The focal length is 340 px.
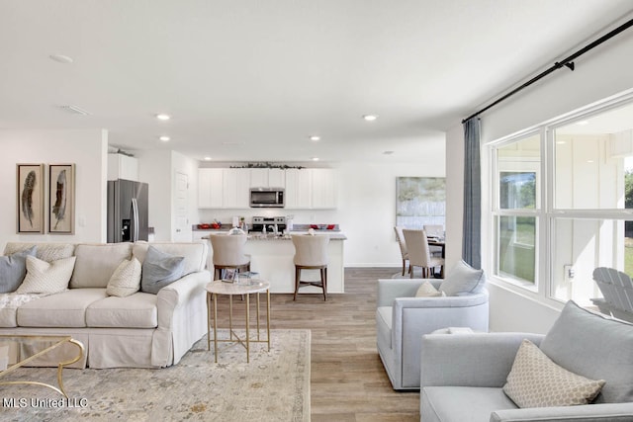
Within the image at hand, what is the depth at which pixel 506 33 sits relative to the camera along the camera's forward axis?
2068mm

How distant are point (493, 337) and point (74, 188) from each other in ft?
16.8

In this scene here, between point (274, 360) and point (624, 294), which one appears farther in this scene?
point (274, 360)

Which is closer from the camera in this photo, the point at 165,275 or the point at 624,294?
the point at 624,294

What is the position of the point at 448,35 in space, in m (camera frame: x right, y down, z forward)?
(0.81, -1.08, 2.10)

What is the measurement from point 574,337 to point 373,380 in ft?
4.95

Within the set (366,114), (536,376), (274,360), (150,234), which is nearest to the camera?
(536,376)

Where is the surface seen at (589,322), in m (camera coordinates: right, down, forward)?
(1.20, 0.49, 1.50)

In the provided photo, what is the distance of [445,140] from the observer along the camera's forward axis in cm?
514

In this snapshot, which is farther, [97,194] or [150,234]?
[150,234]

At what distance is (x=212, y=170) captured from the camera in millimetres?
7539

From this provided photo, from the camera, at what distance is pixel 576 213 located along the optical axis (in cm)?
252

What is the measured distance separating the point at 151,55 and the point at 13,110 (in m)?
2.51

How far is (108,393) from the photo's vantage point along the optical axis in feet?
7.93

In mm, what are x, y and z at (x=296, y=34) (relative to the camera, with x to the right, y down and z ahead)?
(-125, -1092, 2105)

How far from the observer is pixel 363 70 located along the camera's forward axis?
2656 mm

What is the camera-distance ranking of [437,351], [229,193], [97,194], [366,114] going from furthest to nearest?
[229,193]
[97,194]
[366,114]
[437,351]

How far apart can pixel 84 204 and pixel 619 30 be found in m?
5.60

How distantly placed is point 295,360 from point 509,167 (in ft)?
9.21

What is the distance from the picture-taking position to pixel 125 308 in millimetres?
2779

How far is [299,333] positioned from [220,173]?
4.89 meters

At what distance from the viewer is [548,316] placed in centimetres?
263

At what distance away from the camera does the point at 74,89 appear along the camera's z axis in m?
3.09
